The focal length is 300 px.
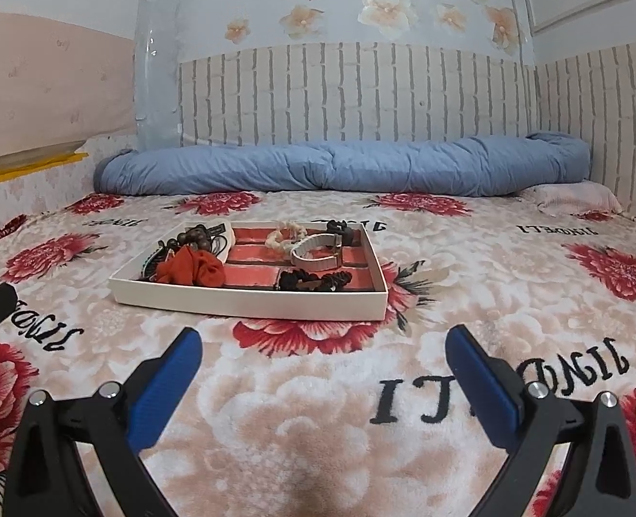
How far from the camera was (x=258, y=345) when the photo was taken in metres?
0.269

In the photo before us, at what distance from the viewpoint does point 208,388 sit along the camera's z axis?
0.214 m

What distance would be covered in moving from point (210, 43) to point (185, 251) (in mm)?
1369

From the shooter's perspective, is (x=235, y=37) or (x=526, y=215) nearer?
(x=526, y=215)

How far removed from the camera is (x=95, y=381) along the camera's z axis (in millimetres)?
195

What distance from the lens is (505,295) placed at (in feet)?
1.050

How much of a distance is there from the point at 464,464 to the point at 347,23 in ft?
4.924

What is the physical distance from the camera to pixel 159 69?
3.819ft

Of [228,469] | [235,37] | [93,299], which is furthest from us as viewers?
[235,37]

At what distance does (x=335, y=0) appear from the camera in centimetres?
99.3

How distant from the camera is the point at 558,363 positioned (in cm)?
19.6

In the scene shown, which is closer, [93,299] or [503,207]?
[93,299]

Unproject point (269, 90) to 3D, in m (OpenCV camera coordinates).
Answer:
(-0.228, -0.772, 1.205)

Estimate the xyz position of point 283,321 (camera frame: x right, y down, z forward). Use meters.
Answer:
(-0.037, 0.066, 0.307)

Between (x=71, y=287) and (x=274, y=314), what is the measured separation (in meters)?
0.337

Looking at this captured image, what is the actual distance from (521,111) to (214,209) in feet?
4.794

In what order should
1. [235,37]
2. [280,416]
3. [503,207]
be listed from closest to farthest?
[280,416] < [503,207] < [235,37]

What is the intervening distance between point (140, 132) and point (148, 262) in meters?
1.326

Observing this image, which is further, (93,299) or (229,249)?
(229,249)

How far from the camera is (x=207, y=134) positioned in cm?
131.0

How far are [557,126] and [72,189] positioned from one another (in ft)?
6.995

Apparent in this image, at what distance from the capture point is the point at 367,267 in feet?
1.383

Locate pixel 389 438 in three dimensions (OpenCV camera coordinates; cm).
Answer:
(4.7, 12.2, 17.0)
